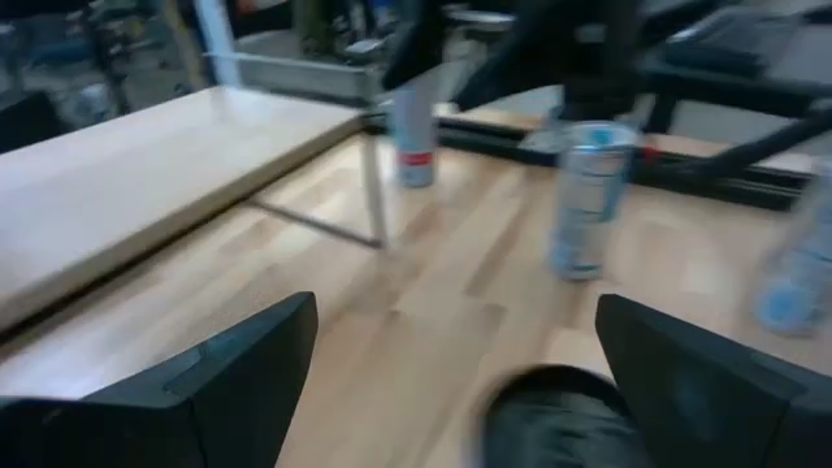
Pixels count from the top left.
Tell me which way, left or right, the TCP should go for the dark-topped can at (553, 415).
right
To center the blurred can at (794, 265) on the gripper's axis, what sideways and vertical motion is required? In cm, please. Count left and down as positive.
[-26.2, 6.7]
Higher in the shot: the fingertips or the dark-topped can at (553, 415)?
the fingertips
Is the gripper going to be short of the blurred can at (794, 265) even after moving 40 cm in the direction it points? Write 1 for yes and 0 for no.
0
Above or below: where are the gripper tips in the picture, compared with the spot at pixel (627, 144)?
below
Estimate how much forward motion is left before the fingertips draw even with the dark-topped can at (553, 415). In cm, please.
12.5
